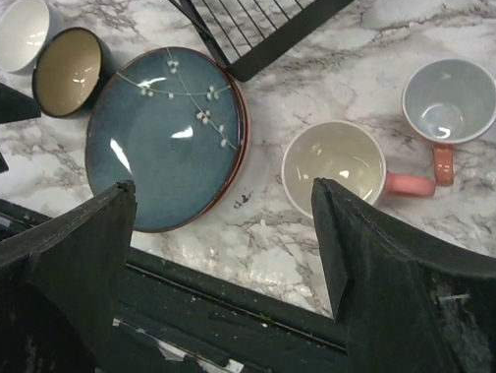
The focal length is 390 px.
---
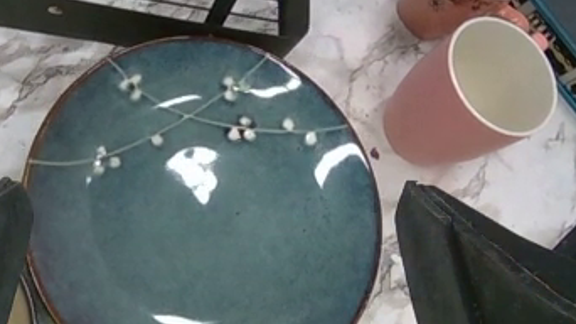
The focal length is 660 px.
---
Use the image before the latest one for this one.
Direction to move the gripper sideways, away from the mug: left.
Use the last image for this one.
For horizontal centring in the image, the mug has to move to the left.
